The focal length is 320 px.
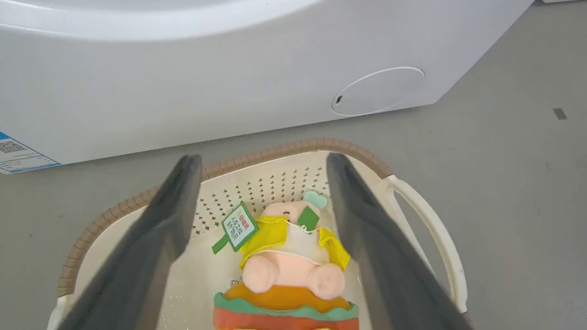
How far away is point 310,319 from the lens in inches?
11.81

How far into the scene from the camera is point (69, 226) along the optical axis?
1.325 ft

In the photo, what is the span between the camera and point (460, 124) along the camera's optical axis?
0.494 metres

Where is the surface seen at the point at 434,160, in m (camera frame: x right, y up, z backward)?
(0.201, 0.007, -0.470)

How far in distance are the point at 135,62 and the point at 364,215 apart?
9.71 inches

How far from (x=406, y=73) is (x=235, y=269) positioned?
301 mm

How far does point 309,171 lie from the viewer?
330 mm

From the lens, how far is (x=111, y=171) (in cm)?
42.8

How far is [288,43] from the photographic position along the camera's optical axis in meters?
0.269

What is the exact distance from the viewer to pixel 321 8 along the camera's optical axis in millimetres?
238

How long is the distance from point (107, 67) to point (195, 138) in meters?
0.173

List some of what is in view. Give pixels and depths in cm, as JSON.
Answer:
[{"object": "basket", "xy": [313, 146], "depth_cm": 29.6}, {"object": "plush toy", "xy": [286, 280], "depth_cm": 32.1}]

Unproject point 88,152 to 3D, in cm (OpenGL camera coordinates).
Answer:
(-26.1, 1.5, -38.2)

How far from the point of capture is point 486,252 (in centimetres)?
42.9

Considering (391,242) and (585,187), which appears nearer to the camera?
(391,242)

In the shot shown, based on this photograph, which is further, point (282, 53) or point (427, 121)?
point (427, 121)

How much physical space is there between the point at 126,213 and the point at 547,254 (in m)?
0.510

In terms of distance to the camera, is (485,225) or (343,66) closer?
(343,66)
